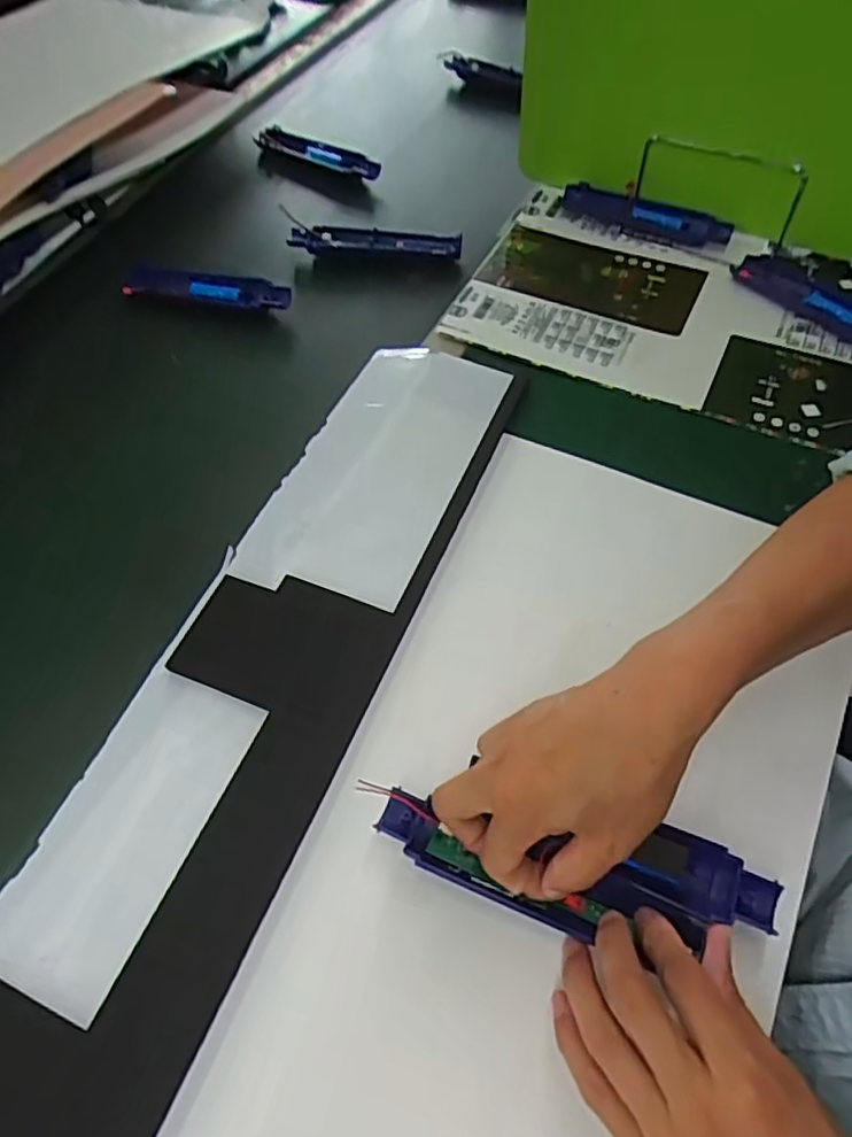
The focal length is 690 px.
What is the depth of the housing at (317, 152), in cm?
81.5
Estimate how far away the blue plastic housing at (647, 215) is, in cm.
68.1
